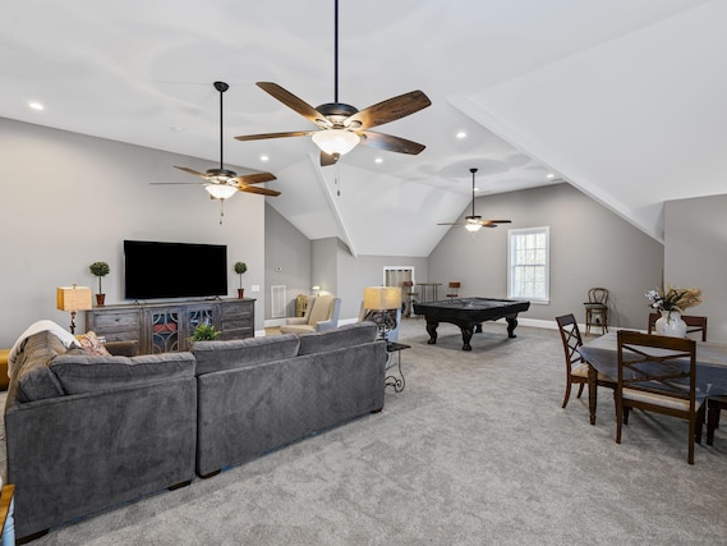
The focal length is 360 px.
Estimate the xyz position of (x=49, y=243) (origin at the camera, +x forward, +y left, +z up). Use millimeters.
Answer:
(4825, 4284, 400)

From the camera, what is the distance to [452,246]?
1035cm

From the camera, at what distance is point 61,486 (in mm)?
1884

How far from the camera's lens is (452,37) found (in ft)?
10.1

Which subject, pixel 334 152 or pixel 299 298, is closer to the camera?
pixel 334 152

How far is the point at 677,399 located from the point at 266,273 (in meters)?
7.56

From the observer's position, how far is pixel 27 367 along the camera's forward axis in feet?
6.44

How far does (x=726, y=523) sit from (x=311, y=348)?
2.70 metres

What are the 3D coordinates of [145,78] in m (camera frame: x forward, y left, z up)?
(3.66, 2.24, 1.99)

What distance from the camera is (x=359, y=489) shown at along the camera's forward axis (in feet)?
7.61

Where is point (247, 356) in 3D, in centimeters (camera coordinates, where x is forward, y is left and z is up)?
(258, 84, -59)

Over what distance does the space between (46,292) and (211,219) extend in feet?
8.26

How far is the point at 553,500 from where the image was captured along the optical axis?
2250mm

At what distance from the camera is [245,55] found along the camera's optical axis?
3.29m

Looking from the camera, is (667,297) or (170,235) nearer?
(667,297)

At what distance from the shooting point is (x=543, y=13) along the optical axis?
280 cm

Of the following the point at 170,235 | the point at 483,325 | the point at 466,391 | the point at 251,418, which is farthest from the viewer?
the point at 483,325

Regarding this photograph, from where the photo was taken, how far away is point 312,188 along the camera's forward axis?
7.37 metres

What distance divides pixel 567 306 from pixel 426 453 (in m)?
6.94

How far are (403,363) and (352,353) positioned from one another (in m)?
2.30

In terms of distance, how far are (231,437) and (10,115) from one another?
514 cm

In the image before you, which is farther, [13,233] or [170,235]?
[170,235]

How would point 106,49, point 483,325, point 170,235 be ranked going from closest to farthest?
1. point 106,49
2. point 170,235
3. point 483,325
